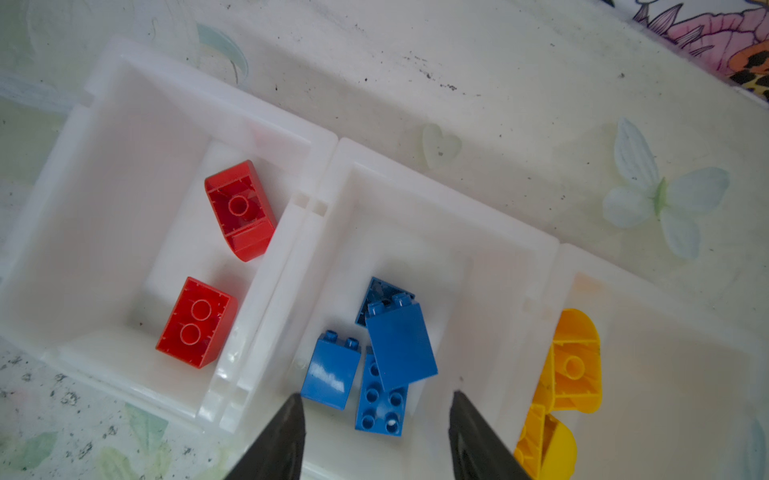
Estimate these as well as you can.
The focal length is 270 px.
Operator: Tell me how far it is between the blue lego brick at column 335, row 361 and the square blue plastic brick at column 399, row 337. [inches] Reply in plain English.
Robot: Roughly 2.3 in.
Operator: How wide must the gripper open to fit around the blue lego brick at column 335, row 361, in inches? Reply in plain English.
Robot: Around 1.2 in across.
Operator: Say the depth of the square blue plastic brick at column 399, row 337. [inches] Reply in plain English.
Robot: I'd estimate 5.9 in.
